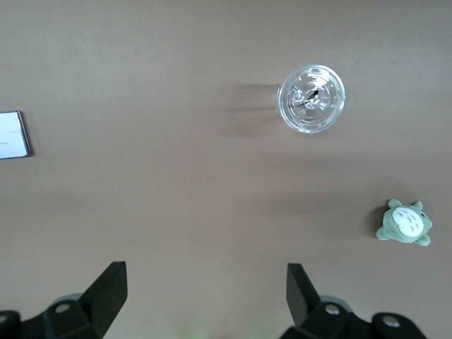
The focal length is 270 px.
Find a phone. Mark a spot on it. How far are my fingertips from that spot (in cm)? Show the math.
Where the fingertips would meet: pixel (209, 270), depth ~ 16.4 cm
Phone: pixel (13, 135), depth ~ 51.0 cm
Ahead = object depth - fingertip depth = 51.0 - 16.4 = 34.6 cm
Right of the fingertips ~ -39.4 cm
Down from the fingertips ~ -12.6 cm
Distance = sqrt(ahead**2 + right**2 + down**2) = sqrt(34.6**2 + (-39.4)**2 + (-12.6)**2) = 53.9 cm
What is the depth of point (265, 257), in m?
0.62
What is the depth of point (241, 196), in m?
0.58
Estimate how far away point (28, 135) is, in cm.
52.6
